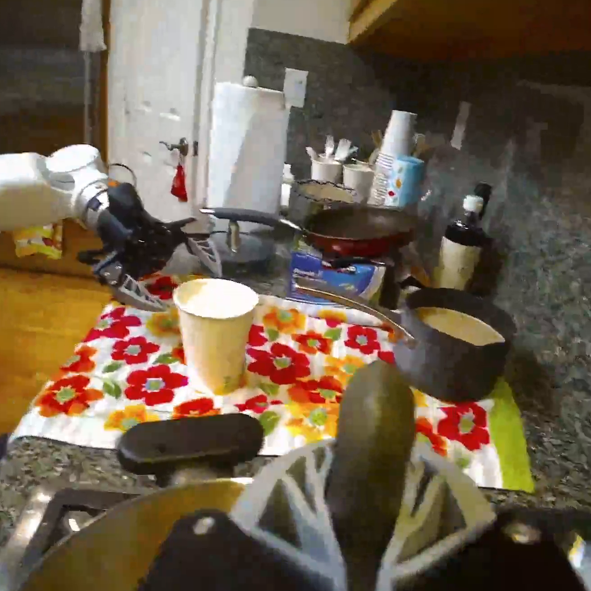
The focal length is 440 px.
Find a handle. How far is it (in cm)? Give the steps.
Location: (305, 288)
Edge pixels: (296, 279), (408, 329)
Size in pixels = sqrt((408 - 296)^2 + (329 - 279)^2) = 123 px
True size: about 15.6 cm
Distance from the camera = focal length * true size / size in pixels = 440 * 15.6 / 123 = 55.8 cm
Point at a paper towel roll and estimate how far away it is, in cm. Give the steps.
Location: (249, 117)
Edge pixels: (210, 144), (285, 150)
Size in pixels = sqrt((285 - 210)^2 + (150 - 144)^2) = 75 px
True size: about 15.1 cm
Distance from the camera = focal length * true size / size in pixels = 440 * 15.1 / 75 = 88.6 cm
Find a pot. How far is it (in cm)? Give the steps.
Location: (453, 369)
Edge pixels: (296, 285), (504, 366)
Size in pixels = sqrt((504 - 296)^2 + (366 - 285)^2) = 223 px
True size: about 27.7 cm
Distance from the camera = focal length * true size / size in pixels = 440 * 27.7 / 223 = 54.7 cm
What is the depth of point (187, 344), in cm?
45.9
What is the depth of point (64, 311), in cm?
203.7
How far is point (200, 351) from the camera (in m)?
0.451
